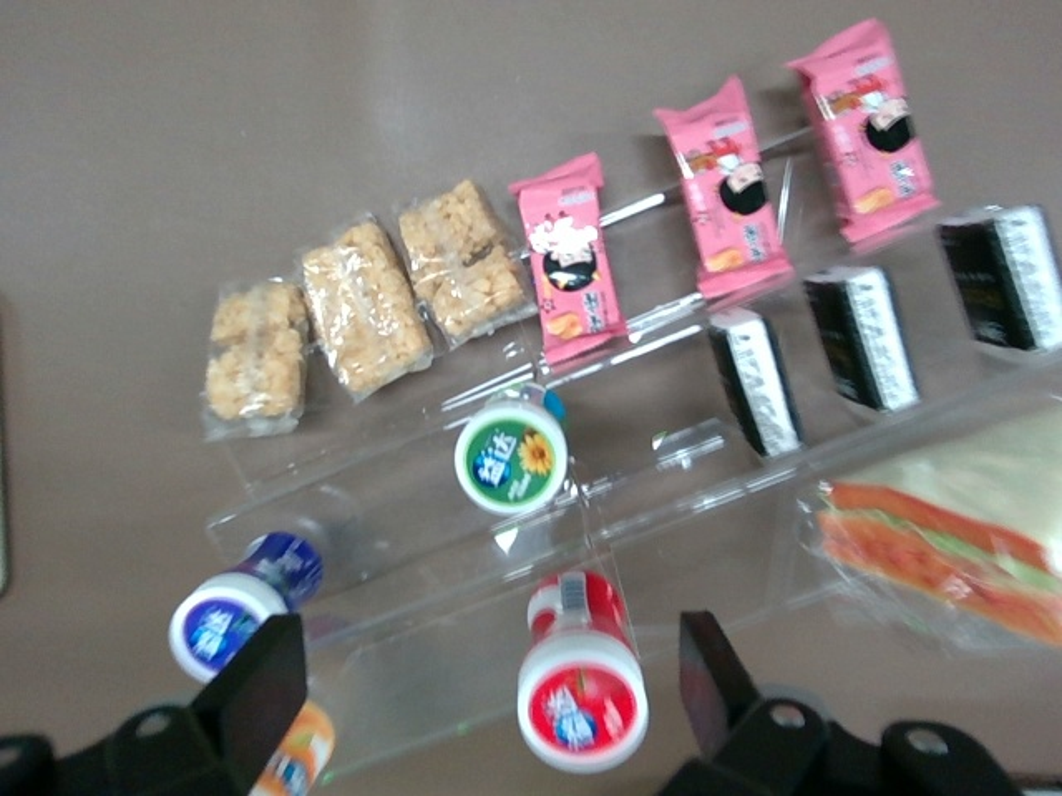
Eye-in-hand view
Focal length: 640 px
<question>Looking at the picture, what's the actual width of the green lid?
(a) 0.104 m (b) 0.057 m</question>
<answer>b</answer>
